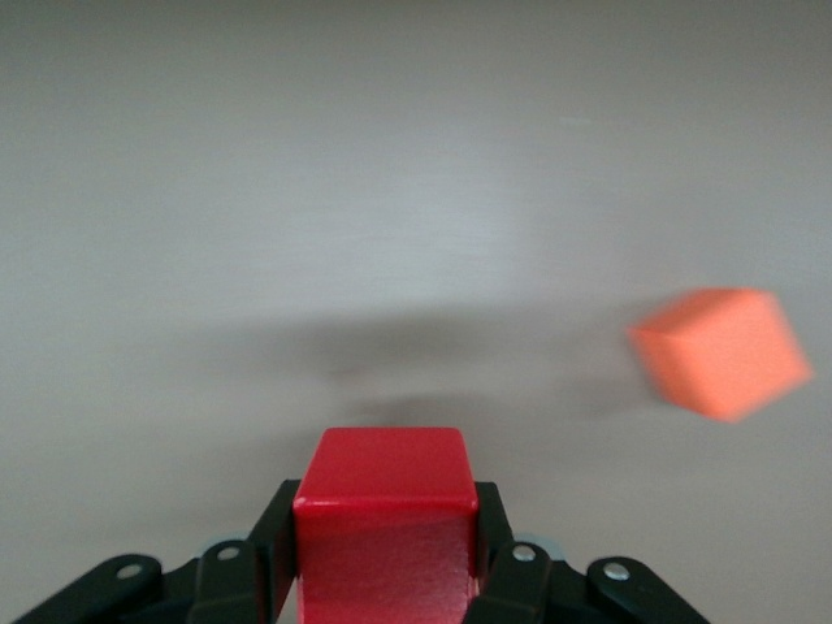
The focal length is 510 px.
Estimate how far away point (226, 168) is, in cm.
26.8
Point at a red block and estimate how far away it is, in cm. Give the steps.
Position in the image: (385, 501)
Opposite edges: (295, 525), (475, 525)
Size in pixels = 475 − 295 = 180 px
Physical size ≈ 4.8 cm
Distance from the camera = focal length × physical size / size in pixels = 510 × 4.8 / 180 = 13.6 cm
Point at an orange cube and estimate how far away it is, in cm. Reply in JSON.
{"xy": [720, 351], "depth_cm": 24.0}
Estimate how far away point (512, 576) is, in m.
0.106
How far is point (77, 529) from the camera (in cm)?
27.6
